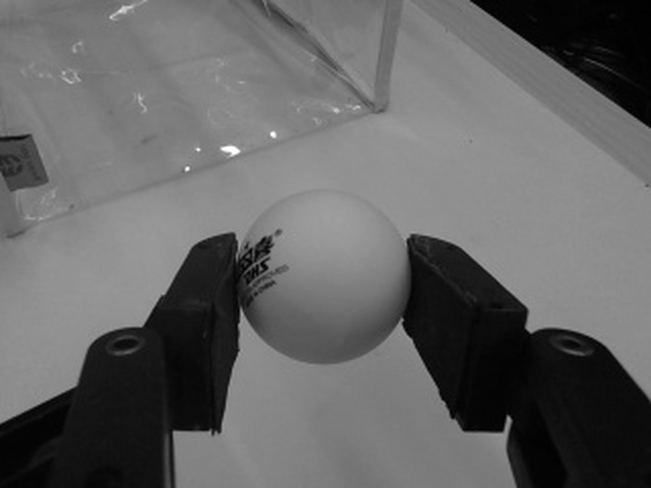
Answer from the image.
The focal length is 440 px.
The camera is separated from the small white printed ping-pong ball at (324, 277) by 3 inches.
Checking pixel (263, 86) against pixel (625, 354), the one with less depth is pixel (625, 354).
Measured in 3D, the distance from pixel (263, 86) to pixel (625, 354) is 11 inches.
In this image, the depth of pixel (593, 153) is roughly 13 inches.
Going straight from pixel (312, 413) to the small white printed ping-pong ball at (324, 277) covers 5 inches.
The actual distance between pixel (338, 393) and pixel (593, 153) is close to 10 inches.
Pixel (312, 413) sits 8 inches from the camera.
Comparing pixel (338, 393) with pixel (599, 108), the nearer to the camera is pixel (338, 393).
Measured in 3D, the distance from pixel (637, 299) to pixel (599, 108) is 8 inches.
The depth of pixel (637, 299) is 10 inches.
